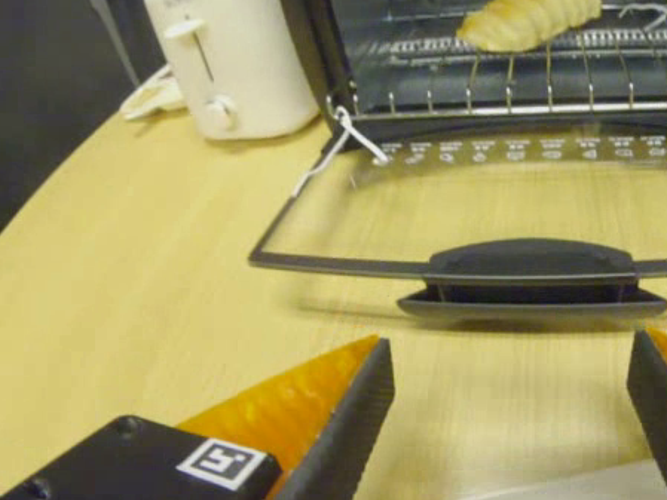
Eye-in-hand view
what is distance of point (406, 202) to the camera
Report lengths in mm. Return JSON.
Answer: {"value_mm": 288}
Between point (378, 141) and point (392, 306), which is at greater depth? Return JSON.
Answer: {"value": "point (378, 141)"}
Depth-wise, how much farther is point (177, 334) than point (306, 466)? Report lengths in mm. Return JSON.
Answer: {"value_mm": 180}
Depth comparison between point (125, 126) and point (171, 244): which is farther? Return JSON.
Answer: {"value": "point (125, 126)"}
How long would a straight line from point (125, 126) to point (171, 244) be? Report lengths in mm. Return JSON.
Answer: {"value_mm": 304}
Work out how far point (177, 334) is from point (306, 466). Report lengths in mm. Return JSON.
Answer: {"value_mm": 199}
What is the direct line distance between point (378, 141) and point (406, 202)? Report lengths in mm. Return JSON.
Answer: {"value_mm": 56}
